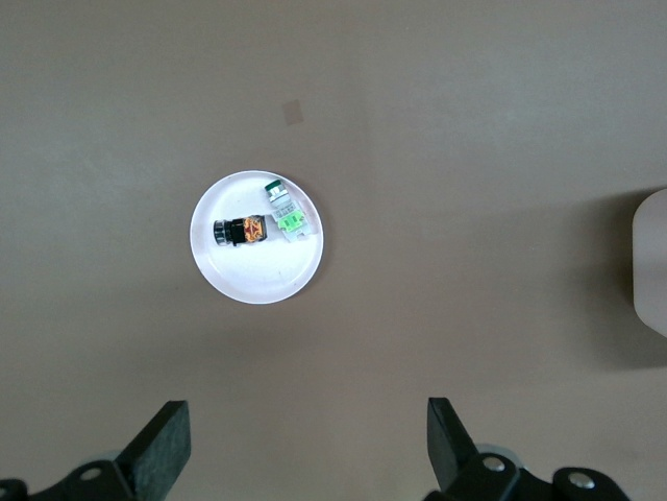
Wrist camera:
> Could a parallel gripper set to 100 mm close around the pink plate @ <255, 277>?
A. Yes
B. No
B
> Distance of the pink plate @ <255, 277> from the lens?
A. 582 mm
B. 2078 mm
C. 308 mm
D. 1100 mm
A
